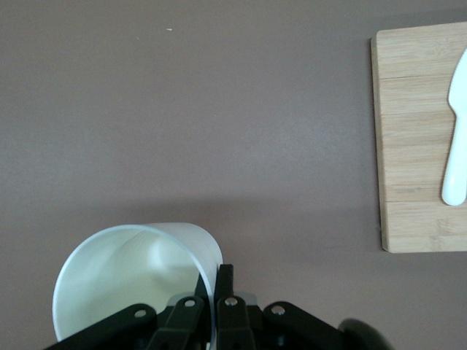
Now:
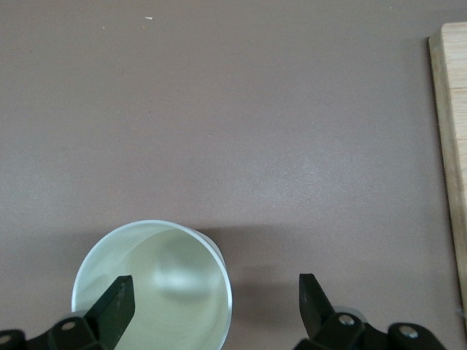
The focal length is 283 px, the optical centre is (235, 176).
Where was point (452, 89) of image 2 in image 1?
[381, 79]
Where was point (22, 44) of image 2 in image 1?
[82, 52]
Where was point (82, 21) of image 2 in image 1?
[122, 33]
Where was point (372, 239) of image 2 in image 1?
[324, 182]
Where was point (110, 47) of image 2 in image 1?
[143, 52]
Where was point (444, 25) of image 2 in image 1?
[378, 31]
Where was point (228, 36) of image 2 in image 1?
[226, 41]
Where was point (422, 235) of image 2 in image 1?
[358, 179]
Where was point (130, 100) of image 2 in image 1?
[160, 91]
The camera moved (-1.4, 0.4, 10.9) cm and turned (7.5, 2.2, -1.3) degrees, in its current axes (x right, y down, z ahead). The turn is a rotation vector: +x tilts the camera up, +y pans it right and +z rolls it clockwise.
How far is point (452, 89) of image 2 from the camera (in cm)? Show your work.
Match in image 1: (381, 79)
Lens distortion: small
With the camera's turn undone = (381, 79) rotated by (-7.5, -2.2, 1.3) degrees = (364, 123)
Parallax in x = 364 − 452 = -88 px
Pixels from centre = 364 − 235 = 129 px
Depth = (focal length × move right − pixels from centre × move ahead) / parallax = (283 × (-1.4) − 129 × 10.9) / (-88) = (-396.2 − 1406.1) / (-88) = -1802.3 / (-88) = 20.5 cm
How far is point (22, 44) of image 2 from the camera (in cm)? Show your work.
Match in image 1: (82, 52)
Lens distortion: small
With the camera's turn undone = (82, 52) rotated by (-7.5, -2.2, 1.3) degrees = (78, 89)
Parallax in x = 78 − 22 = 56 px
Pixels from centre = 78 − 235 = -157 px
Depth = (focal length × move right − pixels from centre × move ahead) / parallax = (283 × (-1.4) − (-157) × 10.9) / 56 = (-396.2 − (-1711.3)) / 56 = 1315.1 / 56 = 23.5 cm
